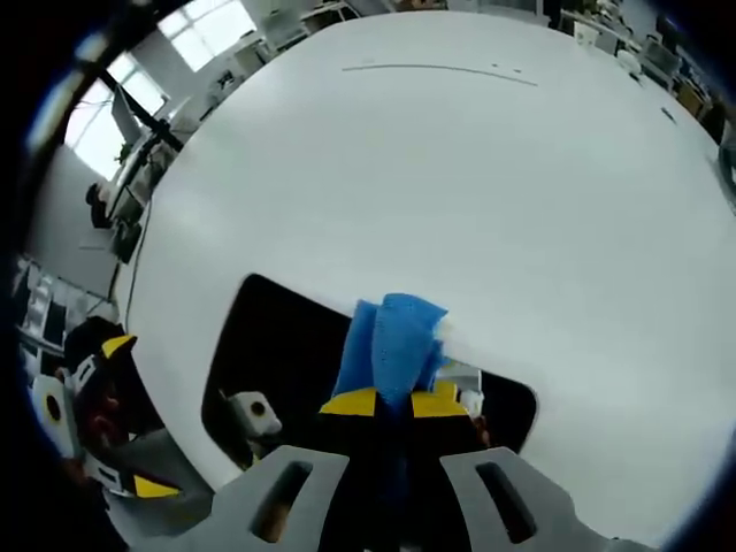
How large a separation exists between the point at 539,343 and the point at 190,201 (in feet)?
1.467

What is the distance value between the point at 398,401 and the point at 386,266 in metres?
0.089

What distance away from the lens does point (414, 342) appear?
0.107m

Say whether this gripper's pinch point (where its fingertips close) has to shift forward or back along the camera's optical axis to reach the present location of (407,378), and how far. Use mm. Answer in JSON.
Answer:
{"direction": "back", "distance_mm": 28}

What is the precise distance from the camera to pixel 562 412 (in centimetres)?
10.4

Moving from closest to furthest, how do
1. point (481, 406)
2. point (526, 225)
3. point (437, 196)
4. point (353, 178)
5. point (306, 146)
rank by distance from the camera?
1. point (481, 406)
2. point (526, 225)
3. point (437, 196)
4. point (353, 178)
5. point (306, 146)

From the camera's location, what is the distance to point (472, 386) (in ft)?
0.377

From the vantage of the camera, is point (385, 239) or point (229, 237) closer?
point (385, 239)

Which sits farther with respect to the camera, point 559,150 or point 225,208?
point 225,208

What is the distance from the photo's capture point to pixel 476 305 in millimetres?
139

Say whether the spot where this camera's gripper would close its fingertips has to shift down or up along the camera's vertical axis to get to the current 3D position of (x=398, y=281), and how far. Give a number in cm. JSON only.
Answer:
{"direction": "up", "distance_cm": 5.5}

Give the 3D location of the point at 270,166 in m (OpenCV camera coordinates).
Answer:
(-0.127, -0.129, 0.230)

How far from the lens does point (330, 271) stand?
16.8cm

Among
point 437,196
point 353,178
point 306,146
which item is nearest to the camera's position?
point 437,196

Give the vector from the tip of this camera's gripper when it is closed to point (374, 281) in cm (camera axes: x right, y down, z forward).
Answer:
(-1.8, -5.5, 3.1)

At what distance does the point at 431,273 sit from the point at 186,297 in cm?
25.8

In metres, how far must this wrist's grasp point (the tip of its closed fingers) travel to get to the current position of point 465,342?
0.041

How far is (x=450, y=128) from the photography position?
18.8 cm

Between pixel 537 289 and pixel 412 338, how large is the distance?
0.296ft

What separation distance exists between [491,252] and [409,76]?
0.885 ft

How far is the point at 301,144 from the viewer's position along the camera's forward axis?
0.229 metres

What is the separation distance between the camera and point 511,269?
0.139m

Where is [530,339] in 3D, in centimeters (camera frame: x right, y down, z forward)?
(8.8, 3.5, 12.4)

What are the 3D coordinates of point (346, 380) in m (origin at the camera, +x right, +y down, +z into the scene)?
(-0.020, 0.052, 0.119)

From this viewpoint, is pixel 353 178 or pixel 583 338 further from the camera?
pixel 353 178

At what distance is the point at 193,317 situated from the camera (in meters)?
0.194

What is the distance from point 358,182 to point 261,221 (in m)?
0.099
